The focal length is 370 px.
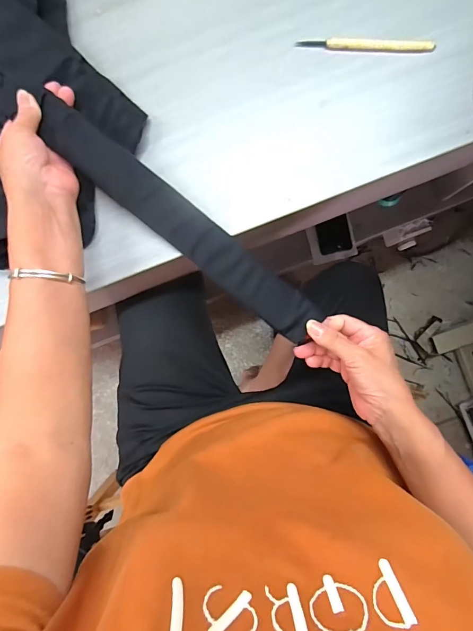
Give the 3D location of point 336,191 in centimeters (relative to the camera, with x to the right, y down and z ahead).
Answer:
(11.0, -13.6, 40.3)

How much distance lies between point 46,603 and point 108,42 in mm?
510

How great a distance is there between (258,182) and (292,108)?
8.8 cm

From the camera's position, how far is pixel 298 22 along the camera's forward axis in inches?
15.68

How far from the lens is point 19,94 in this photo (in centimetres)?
36.3

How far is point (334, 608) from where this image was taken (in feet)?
0.689

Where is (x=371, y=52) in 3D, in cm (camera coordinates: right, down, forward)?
(14.8, -28.8, 40.2)

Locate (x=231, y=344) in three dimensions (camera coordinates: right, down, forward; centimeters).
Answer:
(-1.5, 8.9, 112.7)

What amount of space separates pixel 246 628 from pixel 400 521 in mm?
130

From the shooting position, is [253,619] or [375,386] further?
[375,386]

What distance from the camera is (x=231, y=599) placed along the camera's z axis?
0.212 m

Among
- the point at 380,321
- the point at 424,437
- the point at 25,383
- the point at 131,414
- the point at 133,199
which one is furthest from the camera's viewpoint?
the point at 380,321

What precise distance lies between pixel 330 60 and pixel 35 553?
0.518 metres

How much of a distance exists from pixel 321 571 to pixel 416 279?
3.410 feet

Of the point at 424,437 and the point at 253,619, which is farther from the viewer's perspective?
the point at 424,437

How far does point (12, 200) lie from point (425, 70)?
1.448 ft

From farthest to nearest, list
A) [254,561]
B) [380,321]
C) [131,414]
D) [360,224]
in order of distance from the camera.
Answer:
1. [360,224]
2. [380,321]
3. [131,414]
4. [254,561]

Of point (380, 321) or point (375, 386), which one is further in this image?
point (380, 321)

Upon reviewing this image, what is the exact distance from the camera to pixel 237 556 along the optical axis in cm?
23.9

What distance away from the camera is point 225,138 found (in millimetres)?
404

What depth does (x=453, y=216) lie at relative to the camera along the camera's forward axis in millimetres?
1071

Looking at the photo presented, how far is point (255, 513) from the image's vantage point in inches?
10.97

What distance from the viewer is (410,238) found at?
3.122ft
